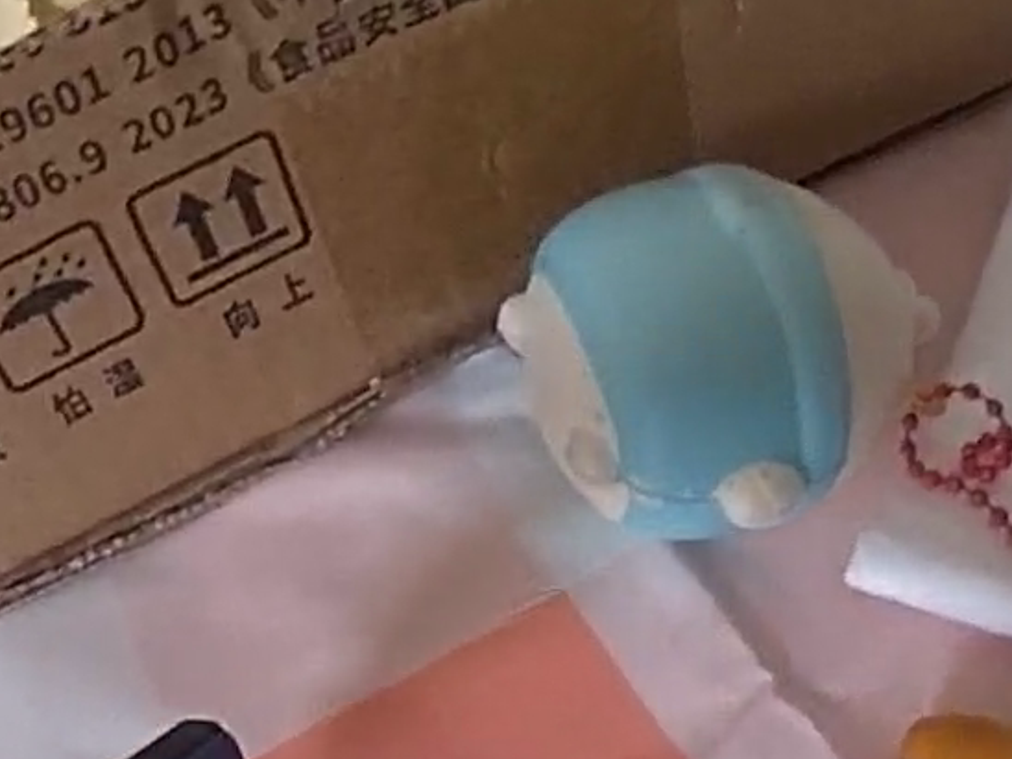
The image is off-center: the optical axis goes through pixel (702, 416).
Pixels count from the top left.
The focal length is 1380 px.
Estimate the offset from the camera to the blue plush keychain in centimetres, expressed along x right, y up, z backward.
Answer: (0.5, 0.4, -15.4)
